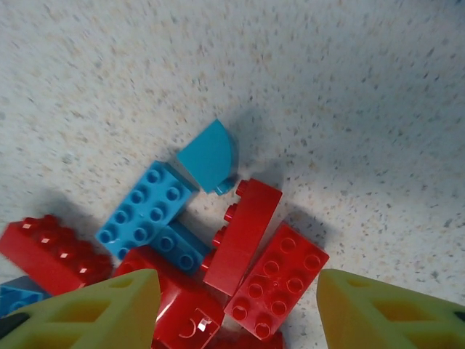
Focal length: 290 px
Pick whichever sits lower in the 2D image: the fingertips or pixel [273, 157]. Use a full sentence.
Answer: In the 2D image, the fingertips appear lower than pixel [273, 157].
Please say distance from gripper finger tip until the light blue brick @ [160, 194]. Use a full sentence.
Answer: Distance from the claw tips to the light blue brick @ [160, 194] is estimated at 3.8 inches.
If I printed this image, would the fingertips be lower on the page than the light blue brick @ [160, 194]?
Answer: Yes.
